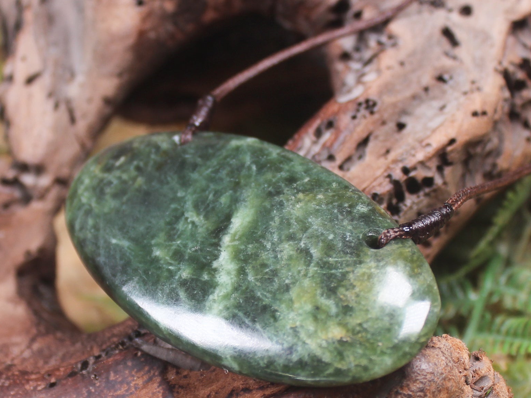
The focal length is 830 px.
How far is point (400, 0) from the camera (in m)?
0.15
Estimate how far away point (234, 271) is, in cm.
11.3
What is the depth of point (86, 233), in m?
0.12
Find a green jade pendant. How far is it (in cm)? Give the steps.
Position in the image: (252, 258)
Edges: (74, 185), (430, 334)
Apparent size = √((430 - 74)² + (334 - 185)²) = 386 px
Real size ≈ 5.3 cm
Depth = focal length × real size / apparent size = 830 × 5.3 / 386 = 11.4 cm
